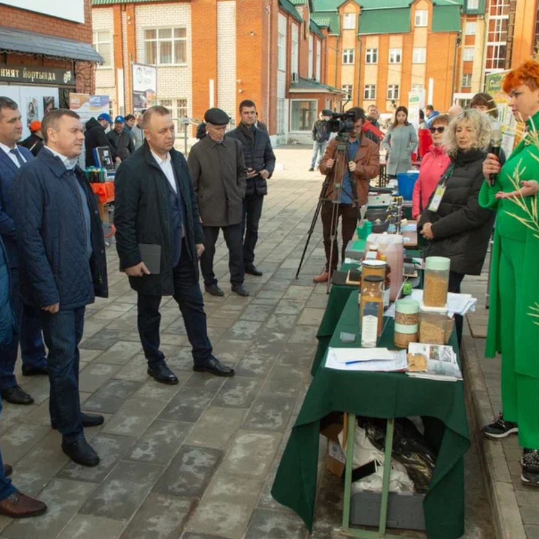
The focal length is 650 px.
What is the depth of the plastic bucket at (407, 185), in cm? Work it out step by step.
Opposite edges: (412, 170), (405, 200)
True size: about 38.9 cm
Size in pixels = sqrt((412 - 405)^2 + (200 - 170)^2) = 31 px
Distance from the camera = focal length * true size / size in pixels = 650 * 38.9 / 31 = 815.6 cm
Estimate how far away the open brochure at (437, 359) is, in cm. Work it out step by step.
Opposite edges: (407, 360), (459, 364)
True size: about 22.5 cm
Size in pixels = sqrt((459 - 407)^2 + (364 - 360)^2) = 52 px
Distance from the camera = focal length * true size / size in pixels = 650 * 22.5 / 52 = 281.2 cm
